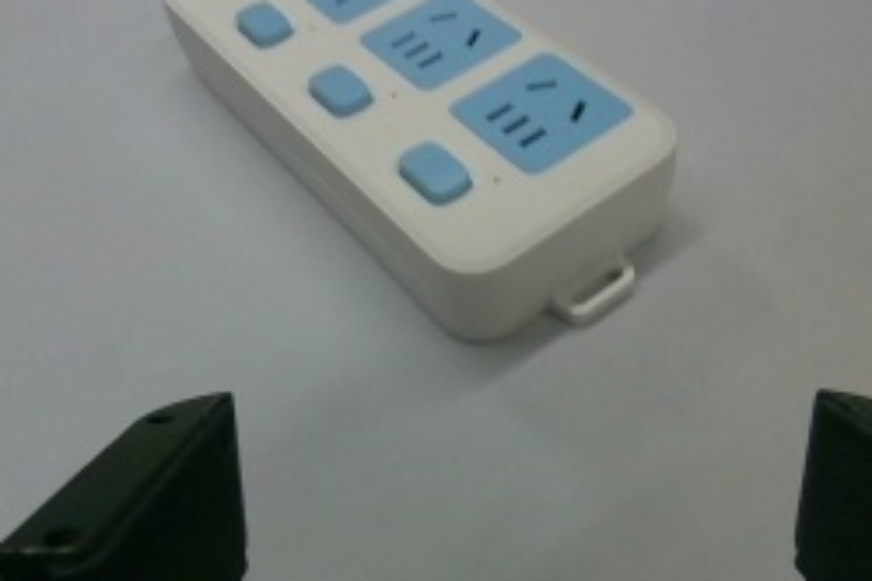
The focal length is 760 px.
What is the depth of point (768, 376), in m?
0.181
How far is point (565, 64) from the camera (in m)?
0.198
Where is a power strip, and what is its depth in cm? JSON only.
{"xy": [485, 159], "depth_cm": 18.2}
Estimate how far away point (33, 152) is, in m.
0.248
